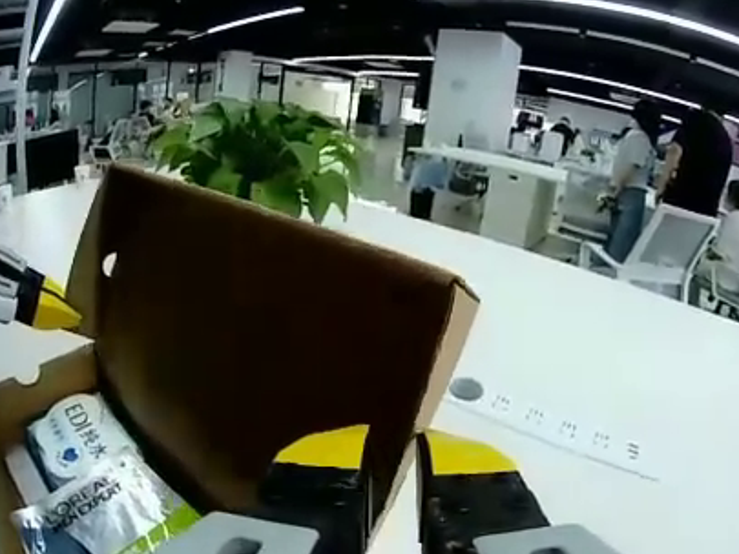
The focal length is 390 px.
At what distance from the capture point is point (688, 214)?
46.24 inches

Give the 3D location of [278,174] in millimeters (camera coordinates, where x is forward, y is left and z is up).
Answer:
(581, 145, 160)

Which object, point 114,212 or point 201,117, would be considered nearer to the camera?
point 114,212

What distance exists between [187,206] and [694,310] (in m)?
0.967

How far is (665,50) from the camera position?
3.256 metres

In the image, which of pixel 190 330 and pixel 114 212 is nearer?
pixel 190 330

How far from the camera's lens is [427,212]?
3799 millimetres

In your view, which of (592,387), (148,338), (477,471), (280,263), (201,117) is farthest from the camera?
(201,117)

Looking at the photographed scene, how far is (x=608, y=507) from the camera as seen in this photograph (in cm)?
25.9

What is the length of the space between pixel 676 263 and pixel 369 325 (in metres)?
1.901

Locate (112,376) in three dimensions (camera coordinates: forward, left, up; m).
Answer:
(0.263, 0.215, -0.086)

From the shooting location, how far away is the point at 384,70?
5406mm

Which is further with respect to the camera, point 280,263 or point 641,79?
point 641,79

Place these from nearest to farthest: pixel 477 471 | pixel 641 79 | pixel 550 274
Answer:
pixel 477 471, pixel 550 274, pixel 641 79

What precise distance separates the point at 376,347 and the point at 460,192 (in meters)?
4.008

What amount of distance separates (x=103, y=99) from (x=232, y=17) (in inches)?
102.41

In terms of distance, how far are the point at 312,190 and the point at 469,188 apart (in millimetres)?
3550

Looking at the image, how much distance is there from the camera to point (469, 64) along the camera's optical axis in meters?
4.811

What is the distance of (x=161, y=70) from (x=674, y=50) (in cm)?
792.0

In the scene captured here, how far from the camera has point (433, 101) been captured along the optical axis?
5.189 meters

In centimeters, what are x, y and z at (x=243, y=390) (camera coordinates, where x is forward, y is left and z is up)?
(17.4, 6.1, -5.5)

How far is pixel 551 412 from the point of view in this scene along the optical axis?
0.388m

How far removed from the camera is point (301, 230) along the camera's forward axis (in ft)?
0.495
